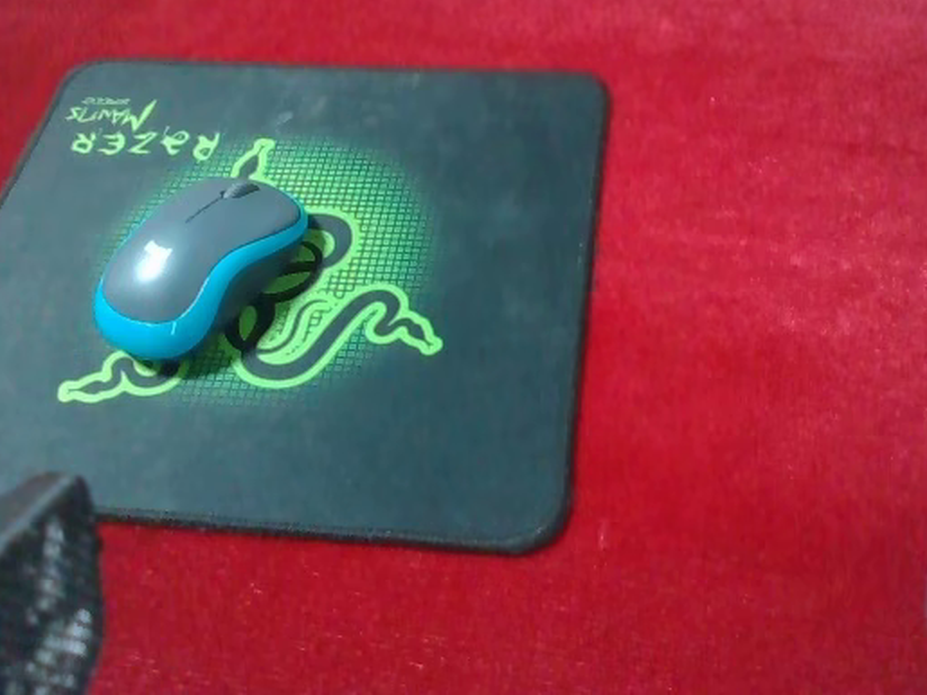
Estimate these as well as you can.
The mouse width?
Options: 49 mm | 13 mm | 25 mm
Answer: 49 mm
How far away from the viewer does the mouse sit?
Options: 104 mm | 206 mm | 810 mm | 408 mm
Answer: 408 mm
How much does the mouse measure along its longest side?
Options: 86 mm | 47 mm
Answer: 86 mm
